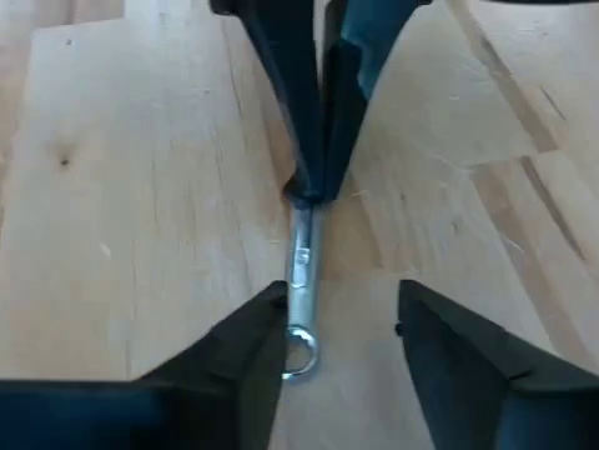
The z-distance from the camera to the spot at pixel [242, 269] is 13.9cm.
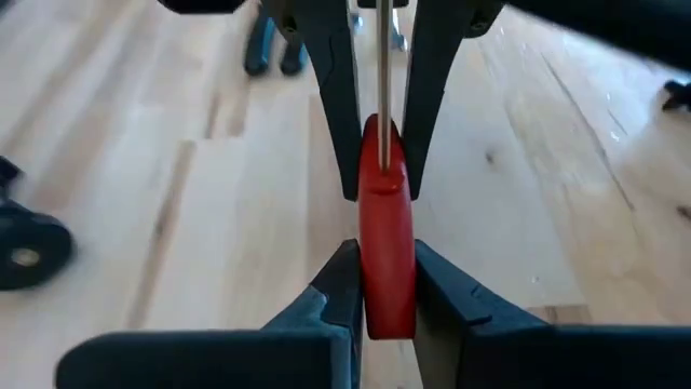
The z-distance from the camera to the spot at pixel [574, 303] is 16.0cm.
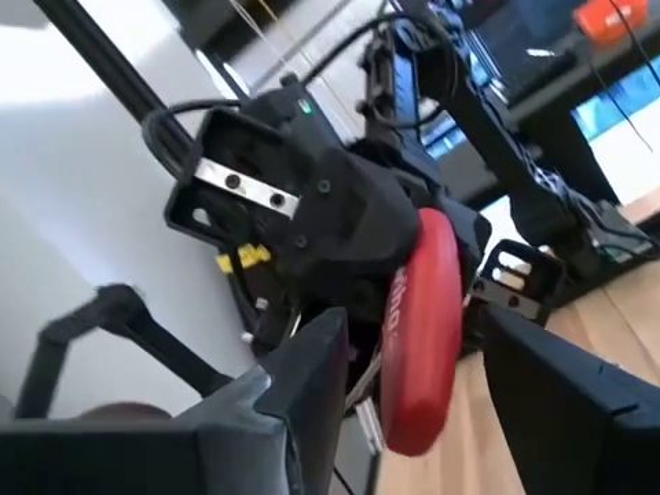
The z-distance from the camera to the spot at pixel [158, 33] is 315.3cm.
